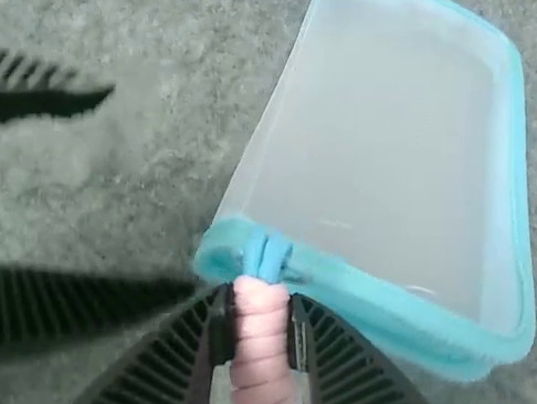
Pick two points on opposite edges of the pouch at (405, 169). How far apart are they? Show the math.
True size ≈ 15.7 cm
Opposite edges: (266, 107), (528, 225)
Size in the image = √((528 - 266)² + (225 - 107)²) = 287 px
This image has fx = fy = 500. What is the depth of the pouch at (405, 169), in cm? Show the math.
Depth = focal length × true size / size in the image = 500 × 15.7 / 287 = 27.4 cm
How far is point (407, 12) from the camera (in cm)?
30.0
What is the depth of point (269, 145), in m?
0.266
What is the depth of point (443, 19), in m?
0.303
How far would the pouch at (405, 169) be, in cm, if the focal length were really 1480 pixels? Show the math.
Depth = focal length × true size / size in the image = 1480 × 15.7 / 287 = 81.0 cm
